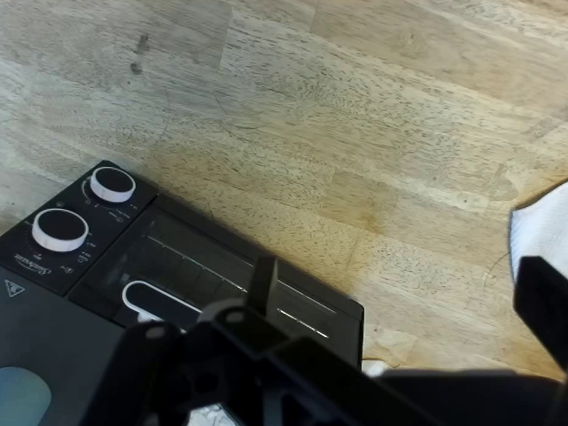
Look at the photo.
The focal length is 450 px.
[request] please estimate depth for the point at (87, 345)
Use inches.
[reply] Close to 15.2 inches.
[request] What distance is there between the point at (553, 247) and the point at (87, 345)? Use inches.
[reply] Close to 19.9 inches.
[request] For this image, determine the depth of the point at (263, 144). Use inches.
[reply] It's roughly 20.2 inches from the lens.
